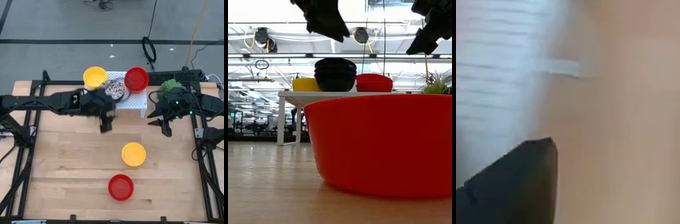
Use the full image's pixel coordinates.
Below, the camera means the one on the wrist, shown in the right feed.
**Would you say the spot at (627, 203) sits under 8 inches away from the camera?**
no

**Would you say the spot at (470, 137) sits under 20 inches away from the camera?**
yes

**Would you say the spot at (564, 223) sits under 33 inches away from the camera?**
yes

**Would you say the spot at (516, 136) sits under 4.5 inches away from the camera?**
no

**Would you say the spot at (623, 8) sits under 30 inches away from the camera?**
yes

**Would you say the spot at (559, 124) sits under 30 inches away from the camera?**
yes

